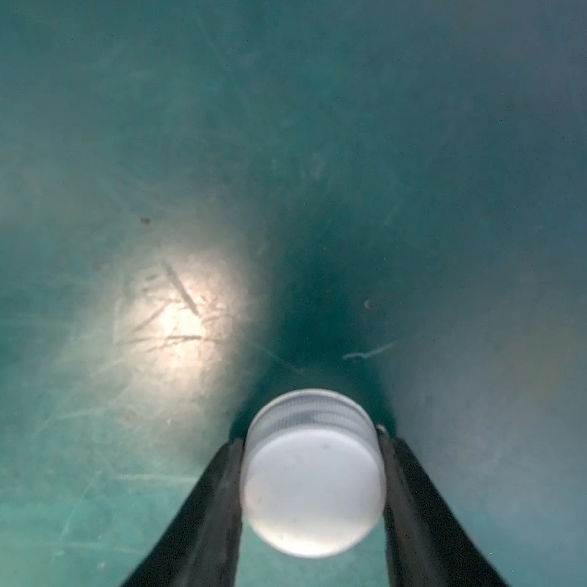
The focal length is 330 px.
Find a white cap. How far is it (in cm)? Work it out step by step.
Location: (311, 463)
Endpoints: (241, 473), (384, 473)
Apparent size = 384 - 241 = 143 px
Real size ≈ 3.6 cm
Distance from the camera = focal length * real size / apparent size = 330 * 3.6 / 143 = 8.3 cm
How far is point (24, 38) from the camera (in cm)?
6.9
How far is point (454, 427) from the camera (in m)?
0.10
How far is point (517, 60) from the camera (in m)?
0.07
